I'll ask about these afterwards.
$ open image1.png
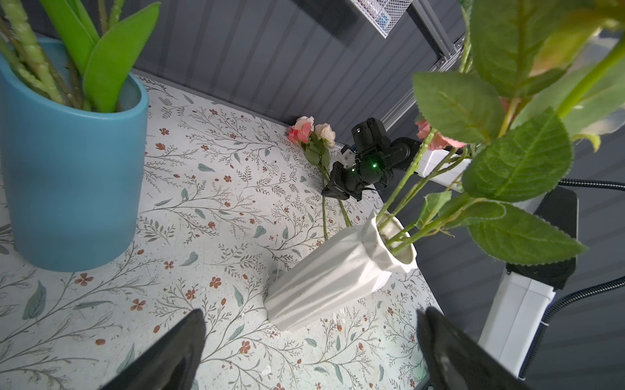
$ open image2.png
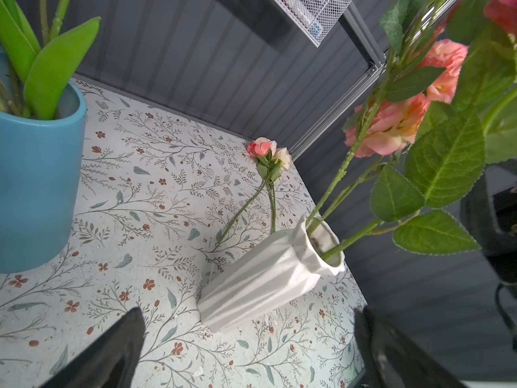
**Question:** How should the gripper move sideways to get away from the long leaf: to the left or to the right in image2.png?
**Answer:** right

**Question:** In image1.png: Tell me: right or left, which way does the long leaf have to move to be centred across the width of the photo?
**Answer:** right

